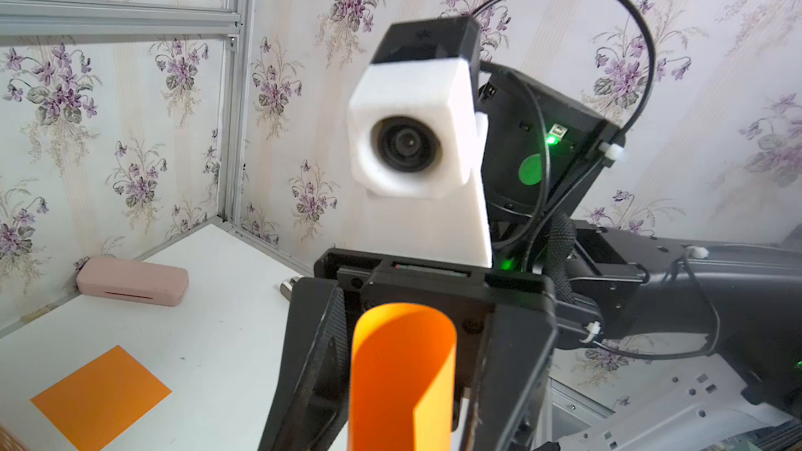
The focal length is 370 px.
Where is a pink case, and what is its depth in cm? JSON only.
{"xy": [135, 281], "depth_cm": 63.6}
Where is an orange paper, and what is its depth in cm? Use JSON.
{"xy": [94, 404], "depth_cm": 49.5}
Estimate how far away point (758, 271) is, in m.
0.239
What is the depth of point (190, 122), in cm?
72.9
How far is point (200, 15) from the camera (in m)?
0.628
